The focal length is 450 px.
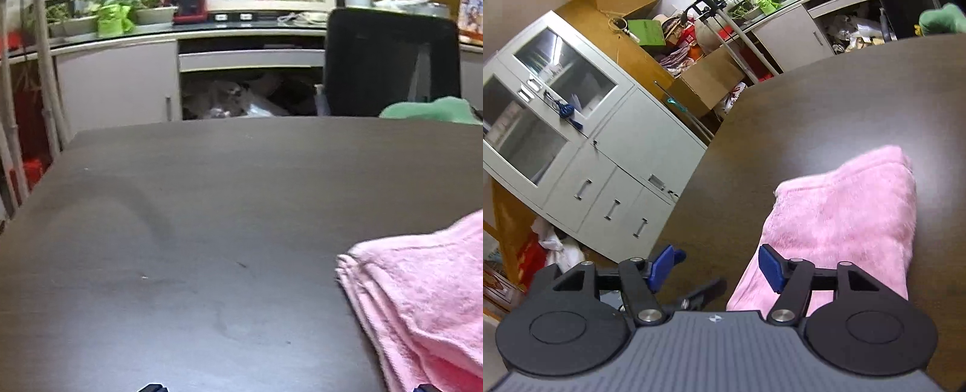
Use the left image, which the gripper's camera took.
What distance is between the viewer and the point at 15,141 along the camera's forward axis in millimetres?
1378

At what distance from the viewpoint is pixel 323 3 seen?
78.81 inches

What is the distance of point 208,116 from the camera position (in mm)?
1684

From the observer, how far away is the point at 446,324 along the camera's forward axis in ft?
0.657

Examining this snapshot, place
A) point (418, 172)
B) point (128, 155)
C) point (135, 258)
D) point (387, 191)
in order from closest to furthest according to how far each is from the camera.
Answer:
1. point (135, 258)
2. point (387, 191)
3. point (418, 172)
4. point (128, 155)

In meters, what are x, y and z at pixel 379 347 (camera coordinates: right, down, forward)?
(0.069, 0.074, 0.208)

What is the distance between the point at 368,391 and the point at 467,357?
0.056m

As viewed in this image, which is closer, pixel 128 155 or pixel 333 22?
pixel 128 155

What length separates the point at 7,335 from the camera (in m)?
0.238

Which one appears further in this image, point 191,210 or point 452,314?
point 191,210

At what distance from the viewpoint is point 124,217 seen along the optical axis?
0.365 metres

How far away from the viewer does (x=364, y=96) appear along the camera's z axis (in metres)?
1.417

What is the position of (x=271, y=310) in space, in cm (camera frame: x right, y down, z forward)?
(1.7, 6.5, 25.1)

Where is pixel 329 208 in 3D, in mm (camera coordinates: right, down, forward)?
(72, 10, 367)

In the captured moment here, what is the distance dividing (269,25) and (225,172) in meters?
1.368

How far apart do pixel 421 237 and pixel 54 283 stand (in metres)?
0.242

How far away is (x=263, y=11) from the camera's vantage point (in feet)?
6.513

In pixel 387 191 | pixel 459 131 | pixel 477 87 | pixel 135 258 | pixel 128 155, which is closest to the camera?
pixel 135 258

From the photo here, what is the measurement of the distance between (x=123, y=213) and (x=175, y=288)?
12.1 centimetres

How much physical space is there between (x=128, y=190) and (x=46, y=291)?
15.5cm

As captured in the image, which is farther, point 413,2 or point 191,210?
point 413,2

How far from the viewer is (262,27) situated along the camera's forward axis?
160.6 cm

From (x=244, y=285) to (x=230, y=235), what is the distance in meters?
0.064
